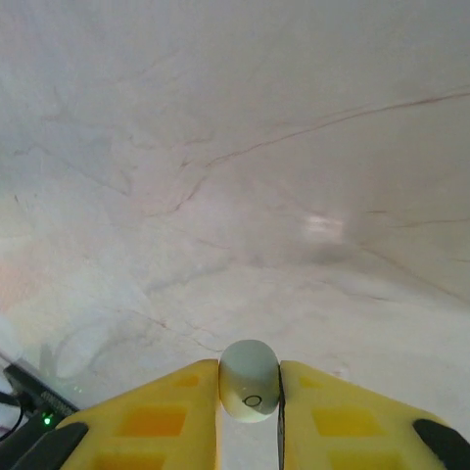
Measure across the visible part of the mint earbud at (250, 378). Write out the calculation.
Physical span ~ 1.8 cm
Edges: (250, 340), (250, 422)
Apparent span = 422 - 340 = 82 px
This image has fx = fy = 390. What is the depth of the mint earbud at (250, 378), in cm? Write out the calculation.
Distance = focal length * physical span / apparent span = 390 * 1.8 / 82 = 8.6 cm
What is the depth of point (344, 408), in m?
0.069
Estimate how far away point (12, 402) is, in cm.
38.7
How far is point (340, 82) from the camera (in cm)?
8.9
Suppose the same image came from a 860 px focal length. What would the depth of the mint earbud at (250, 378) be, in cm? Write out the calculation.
Distance = focal length * physical span / apparent span = 860 * 1.8 / 82 = 18.9 cm
